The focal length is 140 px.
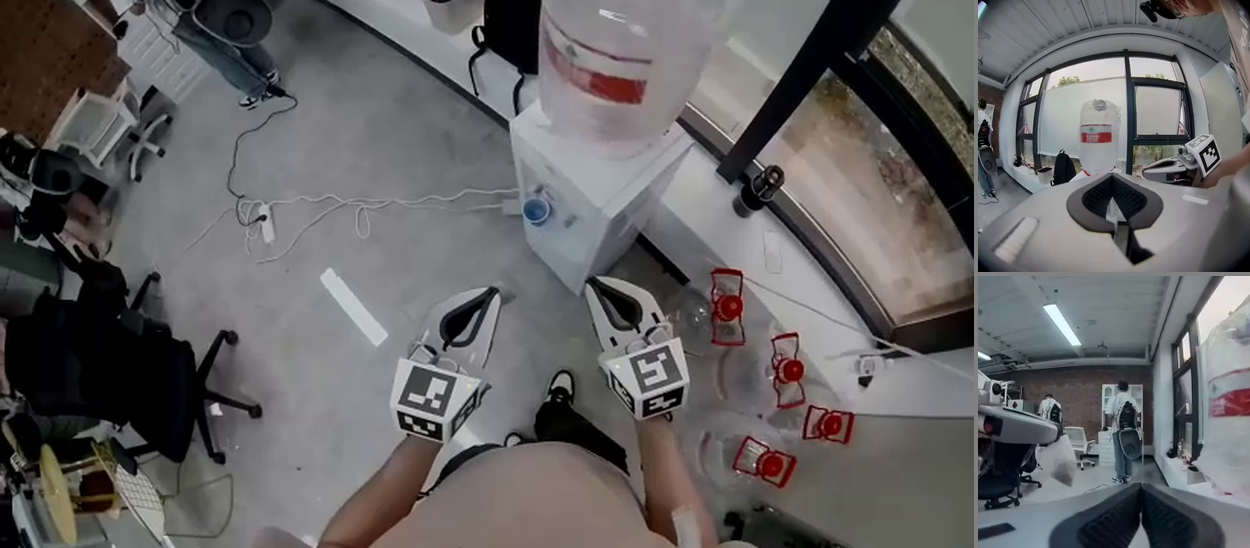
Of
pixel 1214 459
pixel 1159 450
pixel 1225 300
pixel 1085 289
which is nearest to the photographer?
pixel 1214 459

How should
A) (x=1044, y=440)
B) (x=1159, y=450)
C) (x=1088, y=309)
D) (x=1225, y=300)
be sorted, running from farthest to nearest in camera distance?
(x=1159, y=450), (x=1088, y=309), (x=1225, y=300), (x=1044, y=440)

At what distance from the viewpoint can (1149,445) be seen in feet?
12.093

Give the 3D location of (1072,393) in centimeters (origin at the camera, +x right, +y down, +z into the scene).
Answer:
(-116.7, -52.2, 400.5)

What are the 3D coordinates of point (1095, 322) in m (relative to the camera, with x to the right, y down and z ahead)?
(-0.410, -1.750, 2.608)

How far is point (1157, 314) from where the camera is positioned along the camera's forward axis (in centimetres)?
221.6

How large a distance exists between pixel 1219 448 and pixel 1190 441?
6.881 ft

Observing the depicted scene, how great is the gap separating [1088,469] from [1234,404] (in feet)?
10.280

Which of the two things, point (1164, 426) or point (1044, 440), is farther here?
point (1164, 426)

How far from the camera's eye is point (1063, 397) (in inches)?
158.97

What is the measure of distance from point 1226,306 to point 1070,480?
5.879 ft

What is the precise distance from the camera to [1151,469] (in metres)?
2.876

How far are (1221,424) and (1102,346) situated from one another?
116.21 inches

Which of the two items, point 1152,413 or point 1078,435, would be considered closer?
point 1078,435

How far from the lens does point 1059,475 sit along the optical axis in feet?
0.608

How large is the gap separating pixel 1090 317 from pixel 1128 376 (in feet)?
5.861

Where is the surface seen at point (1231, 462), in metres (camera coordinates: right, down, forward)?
(0.255, 0.116, 0.243)

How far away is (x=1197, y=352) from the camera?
5.387 feet

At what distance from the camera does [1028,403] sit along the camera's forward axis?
3903mm

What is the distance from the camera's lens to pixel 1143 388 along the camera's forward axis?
374.1 cm

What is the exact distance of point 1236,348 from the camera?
0.748ft

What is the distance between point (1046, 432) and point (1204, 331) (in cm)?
209.1

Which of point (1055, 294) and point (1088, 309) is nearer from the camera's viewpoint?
point (1055, 294)
